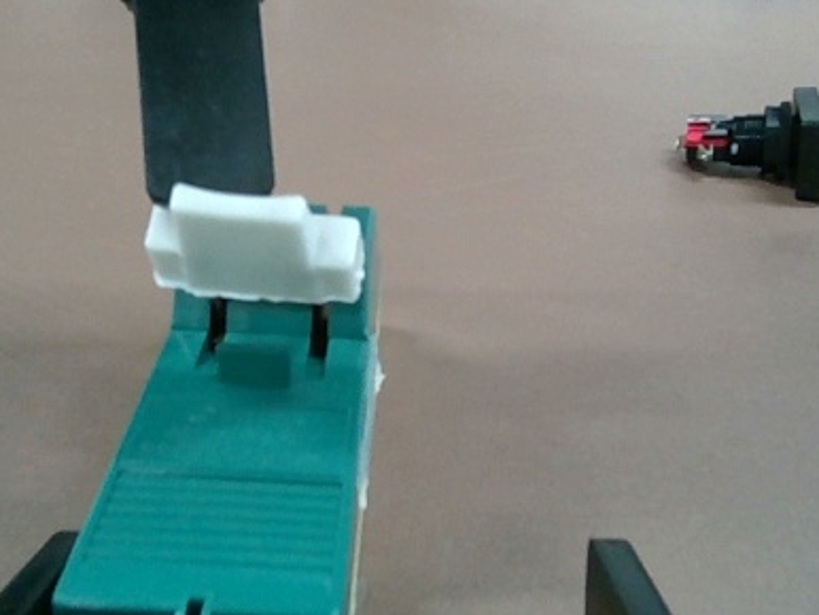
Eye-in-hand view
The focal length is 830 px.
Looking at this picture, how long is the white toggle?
Approximately 0.039 m
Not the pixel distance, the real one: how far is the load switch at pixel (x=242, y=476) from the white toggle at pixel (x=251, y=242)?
Approximately 0.040 m
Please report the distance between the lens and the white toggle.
Approximately 0.143 m
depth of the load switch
Approximately 0.141 m
